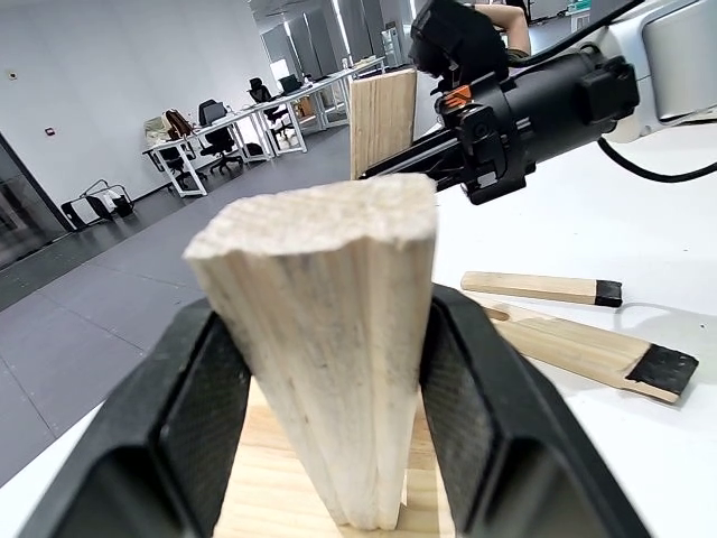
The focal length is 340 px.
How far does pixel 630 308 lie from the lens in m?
0.29

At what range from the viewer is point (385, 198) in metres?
0.07

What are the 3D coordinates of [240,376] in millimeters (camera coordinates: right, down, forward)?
(-26, 21, 76)

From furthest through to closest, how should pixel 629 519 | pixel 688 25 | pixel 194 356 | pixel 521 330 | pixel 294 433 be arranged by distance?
1. pixel 521 330
2. pixel 688 25
3. pixel 294 433
4. pixel 194 356
5. pixel 629 519

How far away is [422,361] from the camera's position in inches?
3.03

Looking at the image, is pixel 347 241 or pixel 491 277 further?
pixel 491 277

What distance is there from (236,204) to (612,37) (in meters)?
0.19

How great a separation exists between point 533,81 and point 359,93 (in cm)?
8.4

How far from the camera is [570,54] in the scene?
16.2 centimetres

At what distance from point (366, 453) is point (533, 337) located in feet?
0.74

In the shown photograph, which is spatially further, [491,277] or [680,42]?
[491,277]

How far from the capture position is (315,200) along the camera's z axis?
7.1cm

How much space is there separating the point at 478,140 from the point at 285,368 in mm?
138

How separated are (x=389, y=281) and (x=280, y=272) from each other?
0.065 feet

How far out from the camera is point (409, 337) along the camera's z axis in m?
0.07

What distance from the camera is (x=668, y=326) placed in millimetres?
261

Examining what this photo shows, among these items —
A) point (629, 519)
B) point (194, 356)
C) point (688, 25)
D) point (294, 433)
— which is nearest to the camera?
point (629, 519)

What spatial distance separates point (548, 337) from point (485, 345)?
25.4cm

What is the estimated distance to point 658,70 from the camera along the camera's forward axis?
15.3 centimetres

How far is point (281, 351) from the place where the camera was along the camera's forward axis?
0.07m

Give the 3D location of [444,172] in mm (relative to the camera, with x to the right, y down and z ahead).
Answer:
(44, -55, 169)

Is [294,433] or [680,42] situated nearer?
[294,433]

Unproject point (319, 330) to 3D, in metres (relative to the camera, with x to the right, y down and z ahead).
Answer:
(-0.007, 0.010, 0.069)
